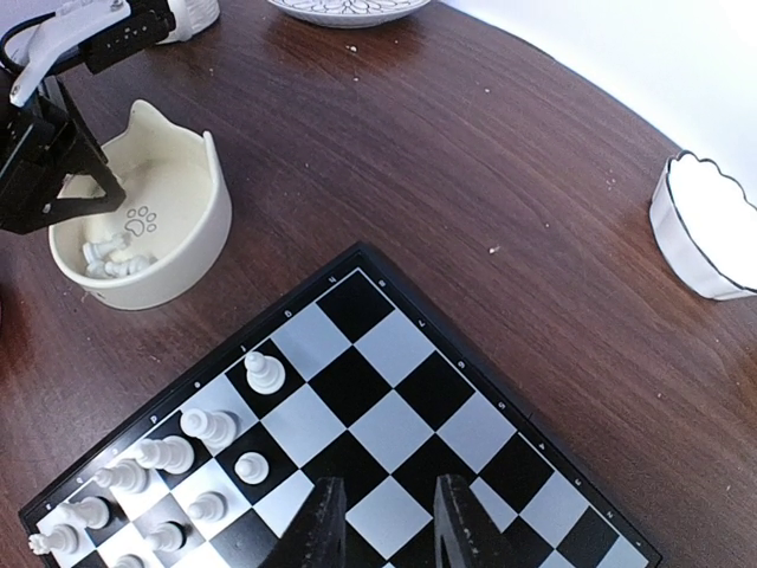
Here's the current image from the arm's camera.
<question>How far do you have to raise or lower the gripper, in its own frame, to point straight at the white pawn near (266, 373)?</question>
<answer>down by 1.2 inches</answer>
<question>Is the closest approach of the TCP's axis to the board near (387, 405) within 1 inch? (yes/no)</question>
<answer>no</answer>
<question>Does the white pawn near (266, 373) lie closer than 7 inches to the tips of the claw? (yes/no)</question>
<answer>yes</answer>
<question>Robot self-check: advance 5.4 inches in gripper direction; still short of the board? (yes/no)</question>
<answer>no</answer>
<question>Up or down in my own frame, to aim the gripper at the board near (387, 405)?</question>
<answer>down</answer>
